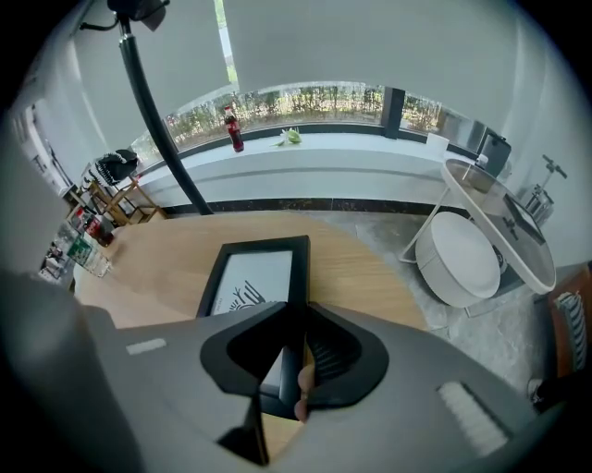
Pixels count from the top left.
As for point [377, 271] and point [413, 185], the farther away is point [413, 185].
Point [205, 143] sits 86.0 cm from the camera.
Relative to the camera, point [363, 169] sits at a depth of 62.7 cm.
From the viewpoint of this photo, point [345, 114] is 68.9 cm away.
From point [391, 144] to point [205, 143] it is 128.0 cm.
